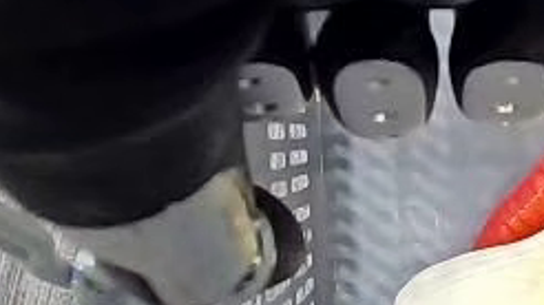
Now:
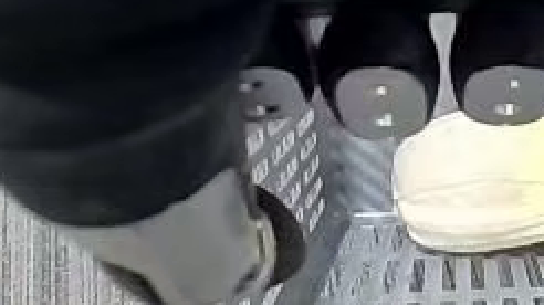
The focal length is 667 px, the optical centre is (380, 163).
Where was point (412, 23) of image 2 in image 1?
on the gripper
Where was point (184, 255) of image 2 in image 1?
on the gripper
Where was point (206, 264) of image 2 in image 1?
on the gripper
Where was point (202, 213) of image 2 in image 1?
on the gripper
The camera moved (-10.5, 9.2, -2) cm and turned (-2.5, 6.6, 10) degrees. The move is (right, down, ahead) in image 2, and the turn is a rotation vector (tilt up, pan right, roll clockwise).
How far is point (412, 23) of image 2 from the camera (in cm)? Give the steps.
Match in image 1: it moves with the camera, so can't triangulate
Depth by eye ≈ 8.5 cm
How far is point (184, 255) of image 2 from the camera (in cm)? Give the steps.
Match in image 1: it moves with the camera, so can't triangulate
Depth by eye ≈ 8.5 cm
